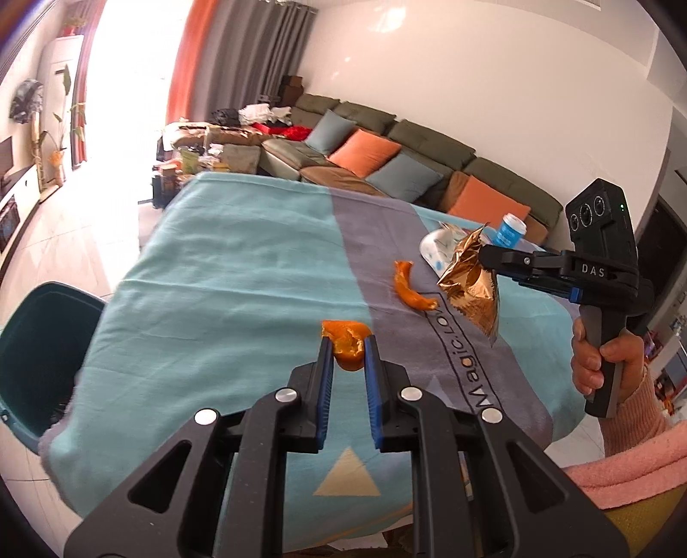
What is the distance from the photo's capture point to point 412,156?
177.8 cm

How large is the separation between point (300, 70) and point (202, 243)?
13.079 feet

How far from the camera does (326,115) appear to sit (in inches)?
85.44

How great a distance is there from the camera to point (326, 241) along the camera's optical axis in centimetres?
28.6

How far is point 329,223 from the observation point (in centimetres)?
32.1

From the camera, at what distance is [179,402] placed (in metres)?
0.114

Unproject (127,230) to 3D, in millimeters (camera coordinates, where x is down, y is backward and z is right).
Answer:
(-306, -1261, -1430)

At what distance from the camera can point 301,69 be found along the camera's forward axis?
9.404 ft

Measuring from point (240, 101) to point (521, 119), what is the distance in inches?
130.46

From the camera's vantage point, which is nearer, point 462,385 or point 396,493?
point 396,493

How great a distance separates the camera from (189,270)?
196 millimetres

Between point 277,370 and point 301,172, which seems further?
point 301,172

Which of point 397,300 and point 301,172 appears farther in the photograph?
point 301,172

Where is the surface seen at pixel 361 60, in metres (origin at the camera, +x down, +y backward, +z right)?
(-2.391, -2.184, 0.155)

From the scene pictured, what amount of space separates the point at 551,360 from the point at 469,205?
4.721 feet

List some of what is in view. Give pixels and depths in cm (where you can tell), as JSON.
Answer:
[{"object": "wrapper", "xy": [472, 285]}, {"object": "dark green bin", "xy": [38, 352]}, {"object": "pink sleeve", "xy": [633, 425]}, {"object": "blue cup", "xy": [511, 227], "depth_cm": 53.2}]

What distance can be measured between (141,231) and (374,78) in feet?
8.260

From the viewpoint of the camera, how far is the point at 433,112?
5.999 feet
